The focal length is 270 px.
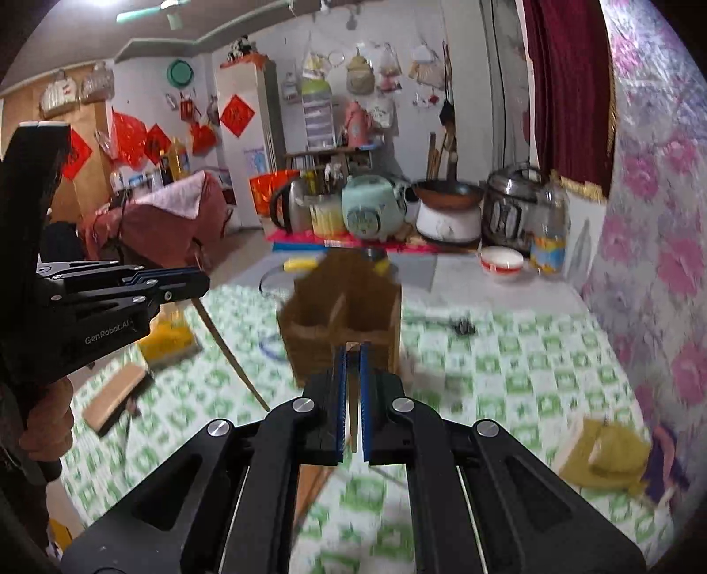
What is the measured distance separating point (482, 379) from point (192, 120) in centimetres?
328.3

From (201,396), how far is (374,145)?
6.721 ft

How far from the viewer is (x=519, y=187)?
693 millimetres

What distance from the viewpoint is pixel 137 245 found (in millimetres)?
1188

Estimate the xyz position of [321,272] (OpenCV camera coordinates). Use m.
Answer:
(-0.041, -0.014, 0.342)

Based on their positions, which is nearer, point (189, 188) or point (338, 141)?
point (189, 188)

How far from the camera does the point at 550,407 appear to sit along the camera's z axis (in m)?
0.275

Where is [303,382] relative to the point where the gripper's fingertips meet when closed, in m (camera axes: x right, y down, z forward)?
(-0.073, 0.105, 0.236)

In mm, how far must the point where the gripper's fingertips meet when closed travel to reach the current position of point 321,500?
216

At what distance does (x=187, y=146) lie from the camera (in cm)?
225.0

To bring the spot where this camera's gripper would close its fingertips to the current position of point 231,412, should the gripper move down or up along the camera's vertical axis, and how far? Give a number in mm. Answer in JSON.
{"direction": "down", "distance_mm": 148}

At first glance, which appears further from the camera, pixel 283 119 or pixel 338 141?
pixel 283 119

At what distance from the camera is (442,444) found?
0.203 ft

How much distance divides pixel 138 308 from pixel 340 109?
2450 mm

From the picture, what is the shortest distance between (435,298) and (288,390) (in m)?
0.381

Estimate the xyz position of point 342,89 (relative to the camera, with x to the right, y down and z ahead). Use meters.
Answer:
(-0.097, -1.696, 1.946)

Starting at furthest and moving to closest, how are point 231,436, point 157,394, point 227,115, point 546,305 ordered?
point 227,115 → point 546,305 → point 157,394 → point 231,436

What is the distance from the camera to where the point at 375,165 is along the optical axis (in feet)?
6.904

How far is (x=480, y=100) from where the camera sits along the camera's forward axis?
1574 mm

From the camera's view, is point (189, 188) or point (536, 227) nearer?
point (536, 227)

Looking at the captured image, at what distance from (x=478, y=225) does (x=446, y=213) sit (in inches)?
5.00

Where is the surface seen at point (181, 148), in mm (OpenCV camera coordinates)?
(-1199, -940, 1440)

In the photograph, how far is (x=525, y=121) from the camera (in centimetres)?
157.3

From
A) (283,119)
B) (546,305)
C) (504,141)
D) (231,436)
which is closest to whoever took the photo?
(231,436)

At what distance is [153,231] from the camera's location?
1279 millimetres

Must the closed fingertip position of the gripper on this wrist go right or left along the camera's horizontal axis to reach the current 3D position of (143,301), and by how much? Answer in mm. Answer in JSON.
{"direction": "left", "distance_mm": 104}

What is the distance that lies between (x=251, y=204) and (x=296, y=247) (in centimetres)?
183.6
